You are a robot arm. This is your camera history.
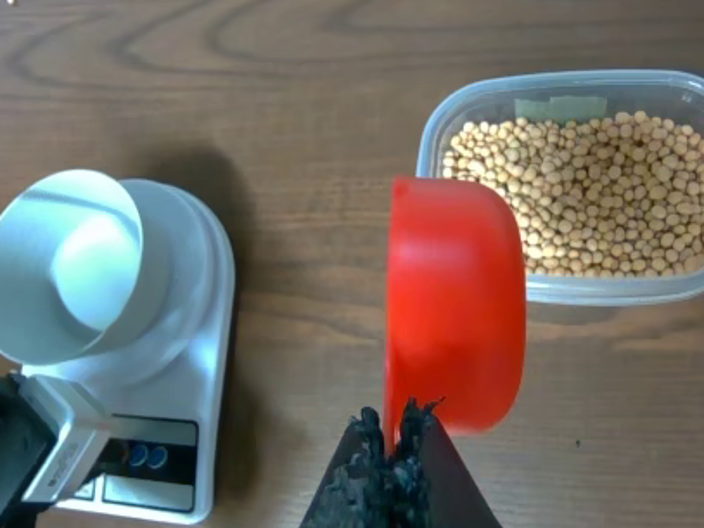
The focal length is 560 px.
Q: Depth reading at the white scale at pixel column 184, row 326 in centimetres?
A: Roughly 35.8 cm.
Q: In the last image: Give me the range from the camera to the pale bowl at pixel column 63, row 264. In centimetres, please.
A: Roughly 38.8 cm.
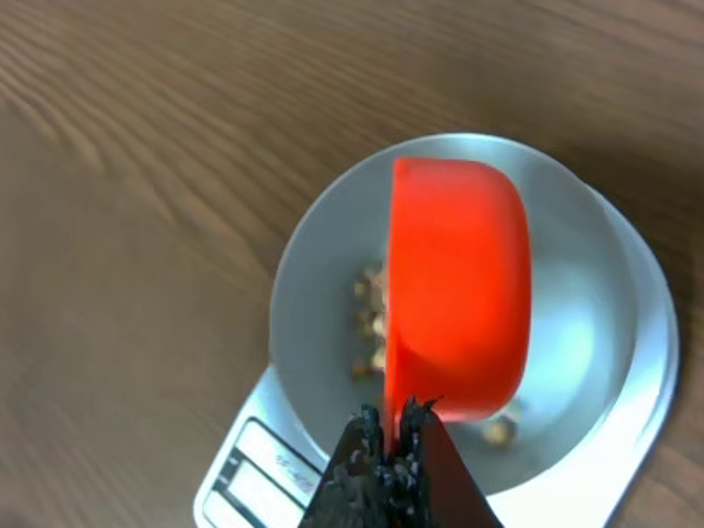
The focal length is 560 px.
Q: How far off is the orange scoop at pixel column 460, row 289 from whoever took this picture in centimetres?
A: 10.6 cm.
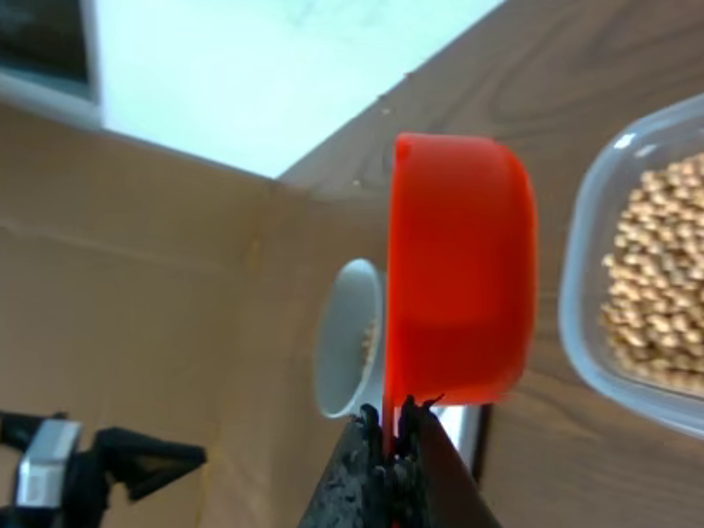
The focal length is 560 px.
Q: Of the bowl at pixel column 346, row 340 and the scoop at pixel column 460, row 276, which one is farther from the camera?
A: The bowl is farther.
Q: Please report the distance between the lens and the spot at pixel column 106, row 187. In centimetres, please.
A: The spot at pixel column 106, row 187 sits about 111.6 cm away.
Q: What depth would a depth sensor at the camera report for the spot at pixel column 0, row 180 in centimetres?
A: Close to 104.9 cm.
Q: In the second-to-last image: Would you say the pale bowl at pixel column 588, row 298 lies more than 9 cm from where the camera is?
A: yes
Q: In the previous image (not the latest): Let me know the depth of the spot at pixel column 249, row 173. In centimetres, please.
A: Maybe 33.2 cm.
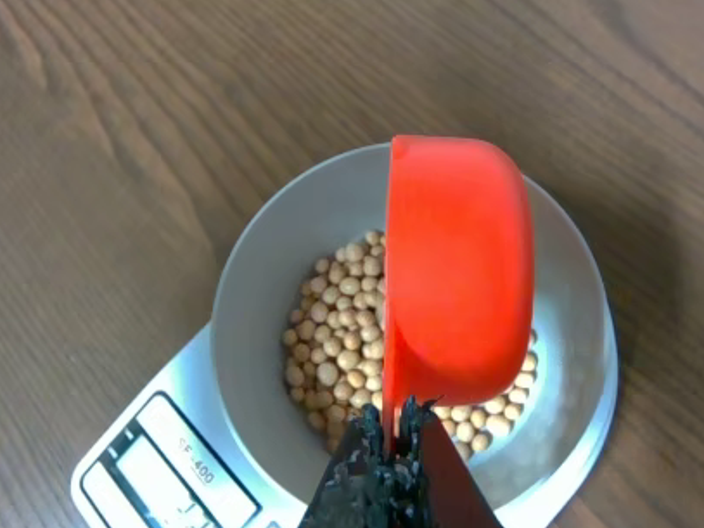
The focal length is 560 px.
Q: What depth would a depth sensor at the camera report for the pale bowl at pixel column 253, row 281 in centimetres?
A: 19.4 cm from the camera.
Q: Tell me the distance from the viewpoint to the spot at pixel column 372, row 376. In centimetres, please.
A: 20.0 cm, roughly.
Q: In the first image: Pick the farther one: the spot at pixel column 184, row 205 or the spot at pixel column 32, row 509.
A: The spot at pixel column 184, row 205 sits farther back.
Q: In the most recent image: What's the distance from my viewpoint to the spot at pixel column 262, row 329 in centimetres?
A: About 20.0 cm from the camera.
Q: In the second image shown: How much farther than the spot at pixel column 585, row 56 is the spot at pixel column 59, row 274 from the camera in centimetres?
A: Roughly 10.4 cm farther from the camera.
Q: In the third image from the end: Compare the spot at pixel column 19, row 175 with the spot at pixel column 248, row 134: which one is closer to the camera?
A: The spot at pixel column 248, row 134 is closest.
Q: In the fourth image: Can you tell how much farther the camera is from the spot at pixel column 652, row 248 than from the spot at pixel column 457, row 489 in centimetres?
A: 17.3 cm behind.
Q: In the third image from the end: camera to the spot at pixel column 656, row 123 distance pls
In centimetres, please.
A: 24.7 cm from the camera.
